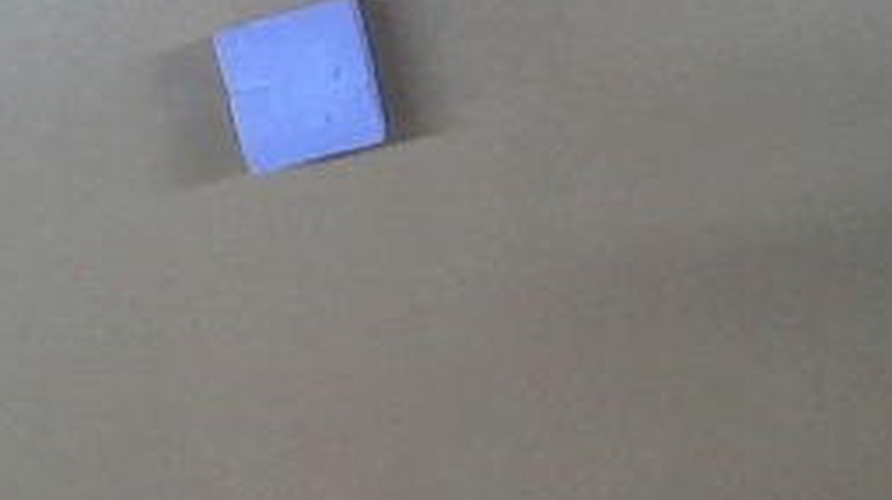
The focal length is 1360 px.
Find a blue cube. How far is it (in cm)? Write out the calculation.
Position in the image: (295, 64)
Opposite edges: (284, 12), (320, 158)
Size in pixels = sqrt((320 - 284)**2 + (158 - 12)**2) = 150 px
Actual size ~ 6.2 cm
Depth = focal length * actual size / size in pixels = 1360 * 6.2 / 150 = 56.2 cm
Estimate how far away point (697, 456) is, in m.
0.638
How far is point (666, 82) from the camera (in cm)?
61.5
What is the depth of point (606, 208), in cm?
62.4
